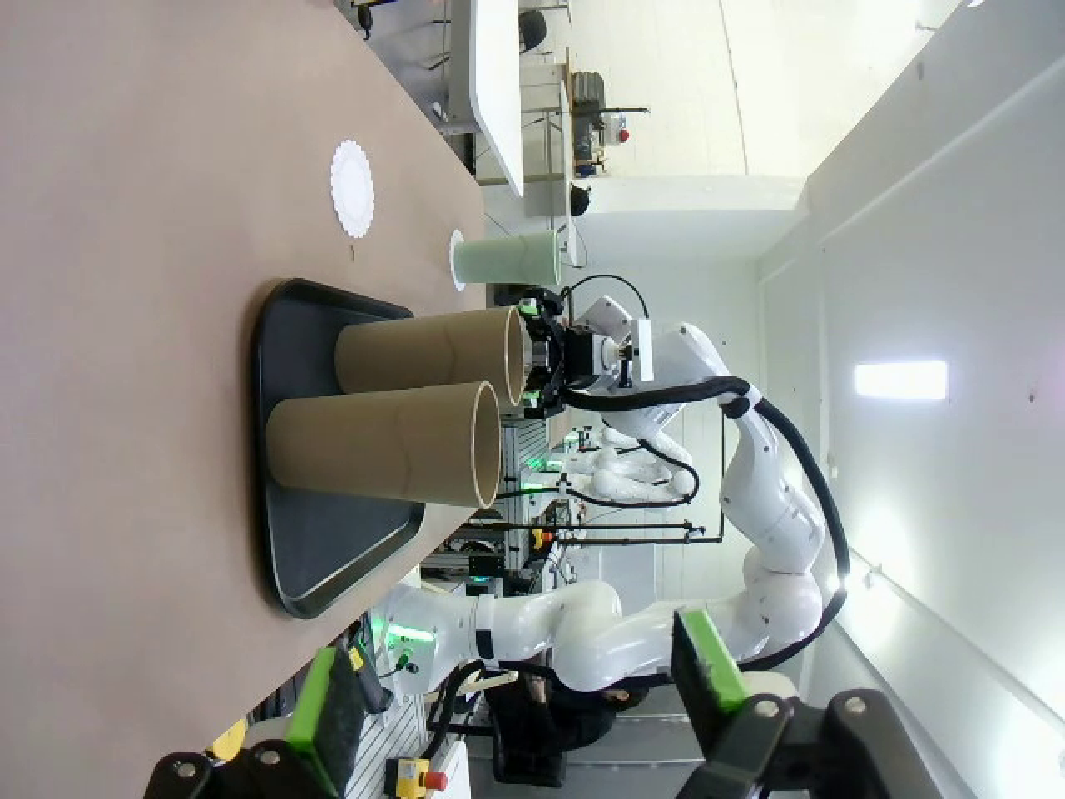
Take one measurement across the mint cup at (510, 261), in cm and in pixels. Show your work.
Actual size: about 7.4 cm
Endpoints: (507, 235), (513, 283)
Size in the image = sqrt((513 - 507)^2 + (283 - 235)^2) = 48 px
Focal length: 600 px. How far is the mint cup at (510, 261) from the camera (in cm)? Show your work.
Depth = focal length * actual size / size in the image = 600 * 7.4 / 48 = 92.5 cm
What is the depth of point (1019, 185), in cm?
165.4
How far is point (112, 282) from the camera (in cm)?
25.3
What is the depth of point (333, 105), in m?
0.482
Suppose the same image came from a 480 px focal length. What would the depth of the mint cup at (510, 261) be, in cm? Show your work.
Depth = focal length * actual size / size in the image = 480 * 7.4 / 48 = 74.0 cm
